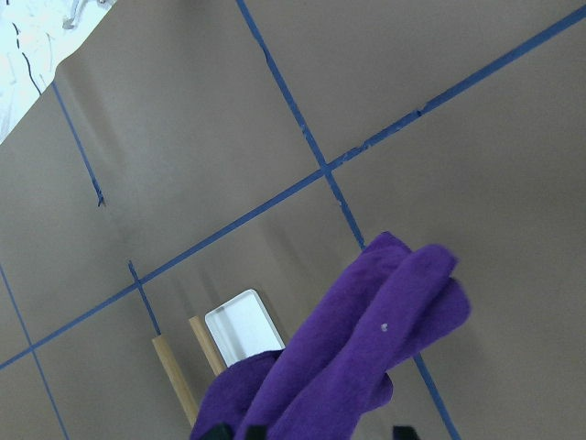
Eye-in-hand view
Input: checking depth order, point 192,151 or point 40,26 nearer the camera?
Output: point 192,151
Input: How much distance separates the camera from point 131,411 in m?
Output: ~0.779 metres
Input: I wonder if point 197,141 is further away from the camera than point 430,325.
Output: yes
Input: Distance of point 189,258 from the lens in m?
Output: ~0.658 metres
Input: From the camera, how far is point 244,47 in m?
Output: ~0.559 metres
